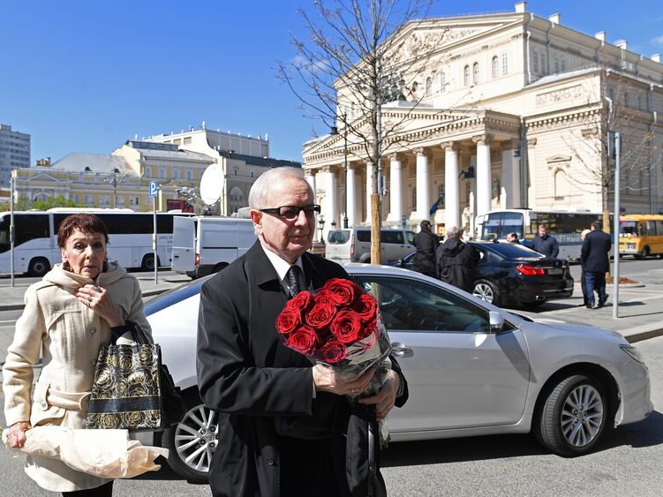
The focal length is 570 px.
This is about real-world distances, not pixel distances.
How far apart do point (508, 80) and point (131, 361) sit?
218 ft

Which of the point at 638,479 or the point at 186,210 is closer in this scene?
the point at 638,479

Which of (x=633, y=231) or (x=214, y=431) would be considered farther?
(x=633, y=231)

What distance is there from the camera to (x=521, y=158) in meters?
59.8

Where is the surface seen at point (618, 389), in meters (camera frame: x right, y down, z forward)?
(2.44, 1.20, 4.87)

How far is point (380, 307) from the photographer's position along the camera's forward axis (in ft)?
15.5

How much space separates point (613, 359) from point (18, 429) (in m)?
4.42

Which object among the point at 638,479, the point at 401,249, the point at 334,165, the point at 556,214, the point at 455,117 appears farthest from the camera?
the point at 334,165

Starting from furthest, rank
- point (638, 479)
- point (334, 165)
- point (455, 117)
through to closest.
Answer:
1. point (334, 165)
2. point (455, 117)
3. point (638, 479)

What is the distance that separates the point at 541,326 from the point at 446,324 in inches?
33.7

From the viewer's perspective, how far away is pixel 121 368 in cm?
247

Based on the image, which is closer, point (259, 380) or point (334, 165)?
point (259, 380)

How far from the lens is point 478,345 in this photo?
14.8 feet

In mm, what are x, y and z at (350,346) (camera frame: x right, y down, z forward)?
(56, 284, 1661)

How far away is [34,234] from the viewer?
28875mm

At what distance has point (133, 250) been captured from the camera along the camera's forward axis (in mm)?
32215

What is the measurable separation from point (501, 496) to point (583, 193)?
54.7 m

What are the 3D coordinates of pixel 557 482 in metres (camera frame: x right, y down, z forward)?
(1.65, 1.71, 4.20)

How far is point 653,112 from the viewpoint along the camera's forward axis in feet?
183

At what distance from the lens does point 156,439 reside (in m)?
4.20

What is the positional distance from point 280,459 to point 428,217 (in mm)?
65385

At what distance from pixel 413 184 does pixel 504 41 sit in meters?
19.8

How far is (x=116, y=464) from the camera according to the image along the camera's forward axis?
2300mm
